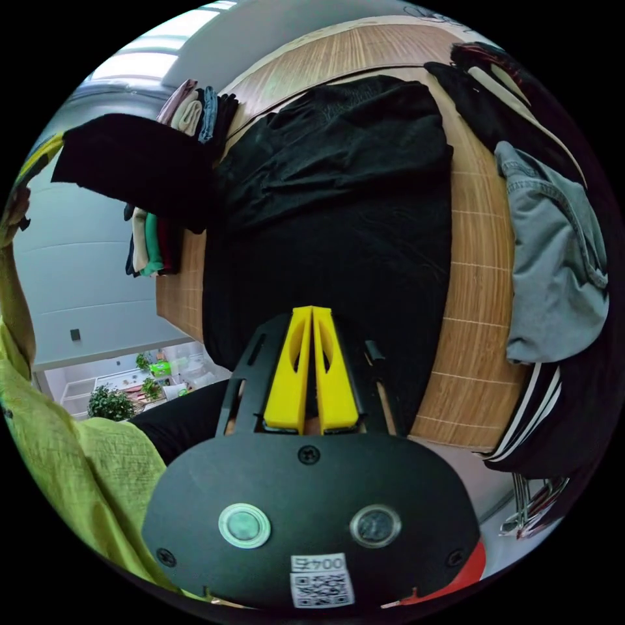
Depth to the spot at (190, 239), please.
Approx. 48.7 cm
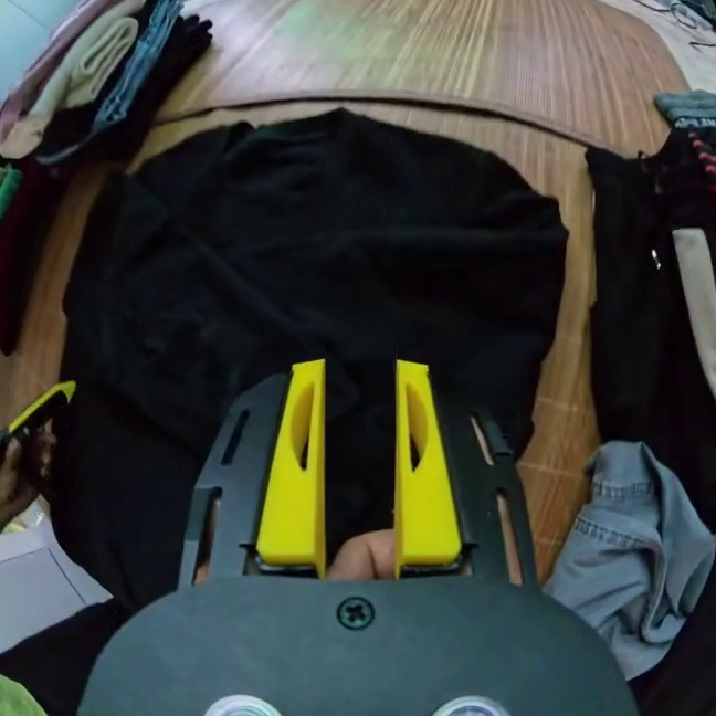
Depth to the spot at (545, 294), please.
Approx. 17.0 cm
